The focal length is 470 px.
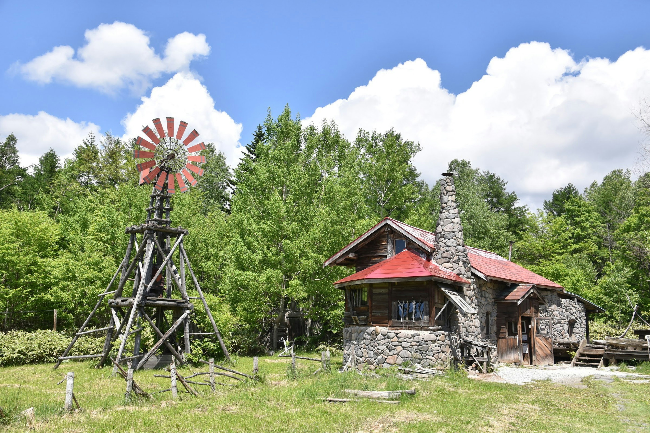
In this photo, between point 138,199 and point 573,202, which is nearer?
point 138,199

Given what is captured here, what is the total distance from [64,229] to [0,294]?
30.2 ft

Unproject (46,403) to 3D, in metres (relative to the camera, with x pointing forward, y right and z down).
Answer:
(11.95, -7.04, 4.74)

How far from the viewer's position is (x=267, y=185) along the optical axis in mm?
30281

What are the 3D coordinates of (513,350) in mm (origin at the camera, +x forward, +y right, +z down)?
(24844, 9932, 7050)

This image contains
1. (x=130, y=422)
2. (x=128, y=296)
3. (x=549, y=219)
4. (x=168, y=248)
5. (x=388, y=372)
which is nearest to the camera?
(x=130, y=422)

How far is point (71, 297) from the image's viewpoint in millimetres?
26969

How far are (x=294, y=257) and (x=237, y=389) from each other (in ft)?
45.0

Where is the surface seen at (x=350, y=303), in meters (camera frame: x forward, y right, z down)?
(21.88, 1.20, 4.02)

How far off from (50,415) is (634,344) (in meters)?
23.9

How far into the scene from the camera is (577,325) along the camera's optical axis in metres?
31.4

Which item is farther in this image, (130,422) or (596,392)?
(596,392)

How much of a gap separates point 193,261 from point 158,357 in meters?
11.2

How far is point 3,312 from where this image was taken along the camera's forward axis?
28.0m

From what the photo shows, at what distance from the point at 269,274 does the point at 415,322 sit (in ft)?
33.1

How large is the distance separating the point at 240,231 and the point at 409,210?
1751cm

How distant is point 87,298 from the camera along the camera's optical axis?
27141mm

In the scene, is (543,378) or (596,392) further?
(543,378)

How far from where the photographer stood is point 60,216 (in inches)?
1403

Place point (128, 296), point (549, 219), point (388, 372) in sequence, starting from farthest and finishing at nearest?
point (549, 219), point (128, 296), point (388, 372)

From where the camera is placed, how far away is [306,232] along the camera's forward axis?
29062 mm

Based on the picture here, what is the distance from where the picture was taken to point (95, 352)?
74.8 ft

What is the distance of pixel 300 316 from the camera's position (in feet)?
105
